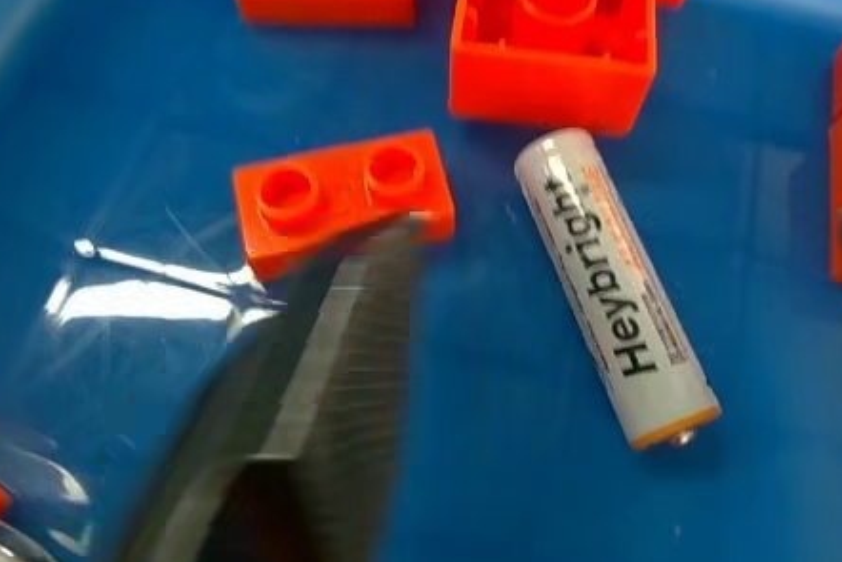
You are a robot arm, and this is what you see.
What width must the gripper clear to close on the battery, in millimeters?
15 millimeters
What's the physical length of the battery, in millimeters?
55 millimeters
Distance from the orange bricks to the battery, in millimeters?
51 millimeters
